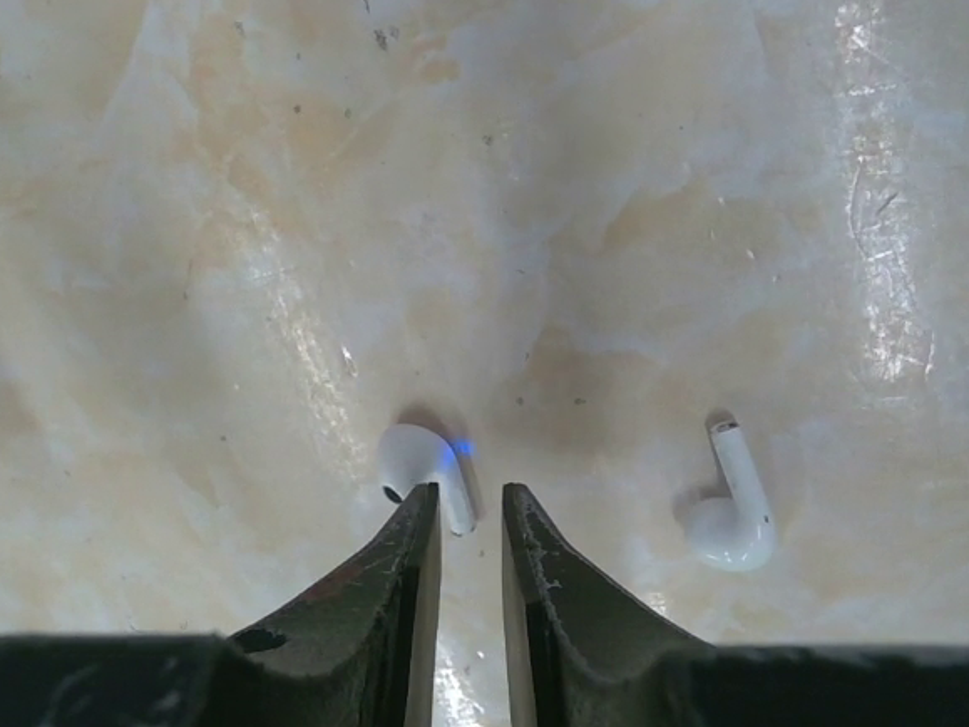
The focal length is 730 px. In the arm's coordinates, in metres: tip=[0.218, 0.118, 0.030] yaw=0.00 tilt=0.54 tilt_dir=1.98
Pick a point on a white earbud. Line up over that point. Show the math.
White earbud: at (414, 451)
Spot straight below the gripper: (492, 455)
Offset right in the image ≈ -0.018 m
Offset up in the image ≈ 0.001 m
Image right, in the arm's axes = (cos(yaw), sin(yaw)) = (cos(0.00), sin(0.00)) = (1.000, 0.000)
Image up, in the arm's axes = (-sin(yaw), cos(yaw)) = (0.000, 1.000)
Move = offset right × image right + offset up × image up = -0.018 × (1.000, 0.000) + 0.001 × (0.000, 1.000) = (-0.018, 0.001) m
Goal = tip + move = (0.218, 0.118) + (-0.018, 0.001) = (0.200, 0.119) m
Length of the move = √((-0.018)² + 0.001²) = 0.018 m
Lined up before the move (within 0.02 m)? 0.018 < 0.02, so yes
